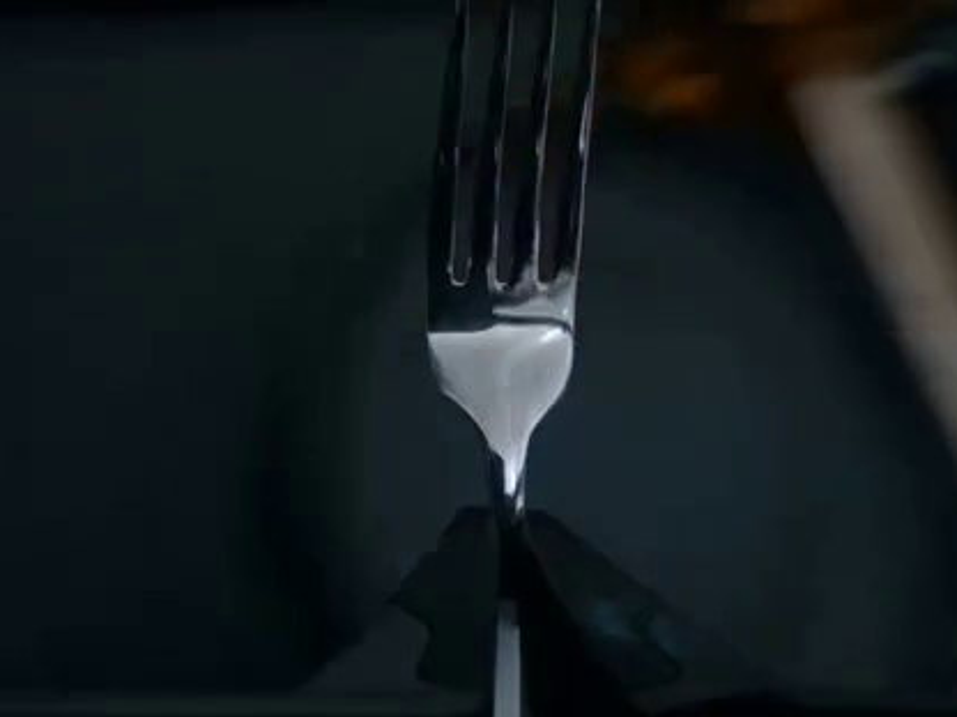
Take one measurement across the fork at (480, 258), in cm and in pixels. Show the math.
True size ≈ 2.2 cm
Endpoints: (428, 254), (577, 266)
Size in the image = sqrt((577 - 428)^2 + (266 - 254)^2) = 149 px
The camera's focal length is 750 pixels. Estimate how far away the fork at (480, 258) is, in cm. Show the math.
Distance = focal length * true size / size in the image = 750 * 2.2 / 149 = 11.1 cm
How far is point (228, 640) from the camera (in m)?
0.20
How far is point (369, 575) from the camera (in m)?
0.22
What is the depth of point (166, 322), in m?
0.21
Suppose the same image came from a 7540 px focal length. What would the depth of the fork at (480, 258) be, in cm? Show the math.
Distance = focal length * true size / size in the image = 7540 * 2.2 / 149 = 111.3 cm
